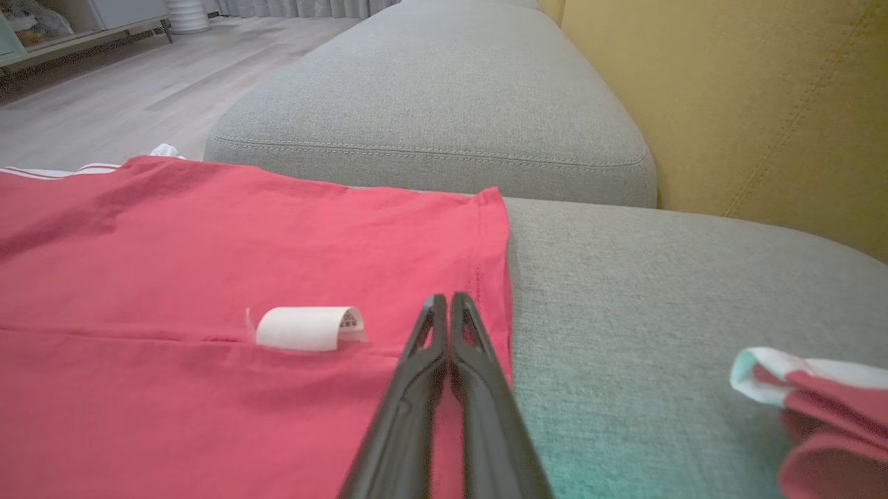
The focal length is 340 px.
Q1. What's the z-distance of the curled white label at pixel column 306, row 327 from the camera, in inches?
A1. Close to 4.3 in.

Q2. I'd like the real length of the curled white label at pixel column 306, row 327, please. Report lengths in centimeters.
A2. Best guess, 3.5 cm.

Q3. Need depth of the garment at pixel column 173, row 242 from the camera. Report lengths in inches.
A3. About 6.3 in from the camera.

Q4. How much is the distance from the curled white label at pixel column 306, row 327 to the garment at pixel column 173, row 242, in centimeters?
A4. Close to 10.6 cm.

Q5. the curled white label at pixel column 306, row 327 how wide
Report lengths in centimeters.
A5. Probably around 1.4 cm.

